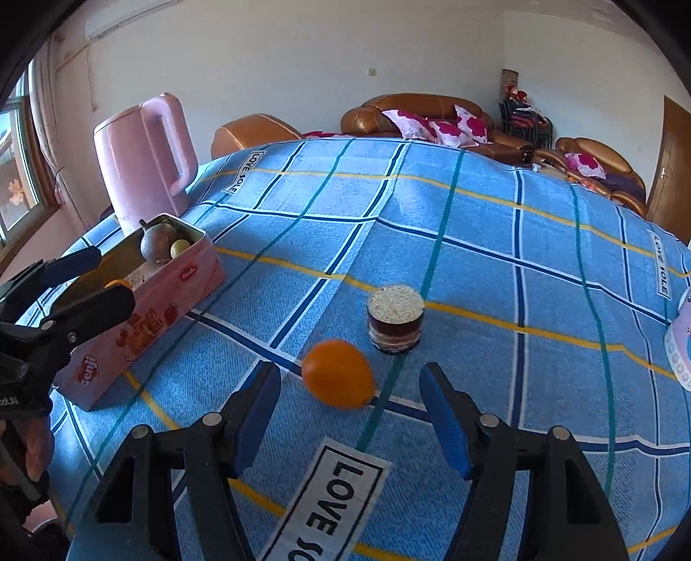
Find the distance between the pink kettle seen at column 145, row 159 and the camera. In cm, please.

26.8 centimetres.

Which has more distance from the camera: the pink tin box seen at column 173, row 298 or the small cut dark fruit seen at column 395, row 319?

The pink tin box.

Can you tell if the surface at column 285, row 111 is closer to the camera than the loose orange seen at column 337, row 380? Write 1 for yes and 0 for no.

0

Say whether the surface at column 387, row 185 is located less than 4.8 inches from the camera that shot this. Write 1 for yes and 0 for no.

0

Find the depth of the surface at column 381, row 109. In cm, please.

195.3 centimetres.

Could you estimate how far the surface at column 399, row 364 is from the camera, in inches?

6.0 inches.

